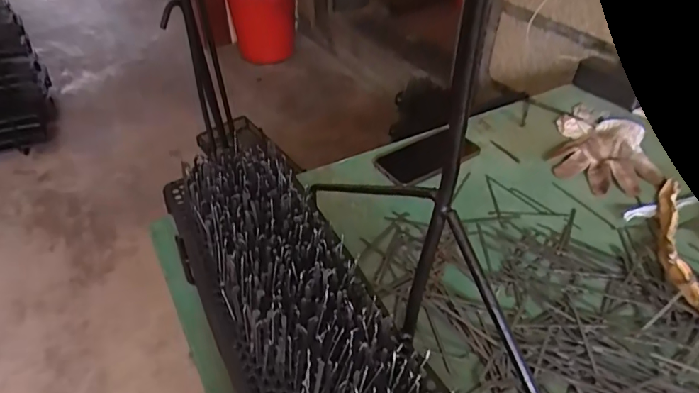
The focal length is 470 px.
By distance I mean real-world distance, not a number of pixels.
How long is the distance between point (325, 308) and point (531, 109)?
65.2cm

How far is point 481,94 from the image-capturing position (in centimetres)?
159.4

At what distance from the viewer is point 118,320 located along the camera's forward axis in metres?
1.244

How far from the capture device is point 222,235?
43.8 centimetres

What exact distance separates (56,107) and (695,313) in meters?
2.511

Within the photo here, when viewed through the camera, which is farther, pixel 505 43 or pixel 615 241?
pixel 505 43

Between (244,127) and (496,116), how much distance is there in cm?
75.7

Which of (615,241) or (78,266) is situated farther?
(78,266)

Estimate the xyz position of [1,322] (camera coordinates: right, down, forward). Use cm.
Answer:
(-92.5, 33.4, 125.8)

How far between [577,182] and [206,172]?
21.03 inches

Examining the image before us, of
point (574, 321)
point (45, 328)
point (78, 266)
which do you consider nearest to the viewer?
point (574, 321)

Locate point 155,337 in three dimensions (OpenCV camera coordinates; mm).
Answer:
(-486, 352, 1187)

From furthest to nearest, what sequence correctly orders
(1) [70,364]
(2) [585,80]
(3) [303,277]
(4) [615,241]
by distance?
(1) [70,364] > (2) [585,80] > (4) [615,241] > (3) [303,277]

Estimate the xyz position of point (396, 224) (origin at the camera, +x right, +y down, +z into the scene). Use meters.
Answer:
(0.063, 0.038, 0.636)

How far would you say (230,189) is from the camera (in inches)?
19.41

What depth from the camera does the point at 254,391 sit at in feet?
1.227

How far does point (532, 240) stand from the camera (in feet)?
2.006

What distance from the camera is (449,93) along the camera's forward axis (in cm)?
184.1

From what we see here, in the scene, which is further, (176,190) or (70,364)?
(70,364)

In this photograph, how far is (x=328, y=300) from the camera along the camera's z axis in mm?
383

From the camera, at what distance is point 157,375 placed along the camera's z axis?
3.701ft

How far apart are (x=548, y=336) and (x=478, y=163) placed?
1.032ft

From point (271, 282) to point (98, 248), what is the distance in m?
1.294
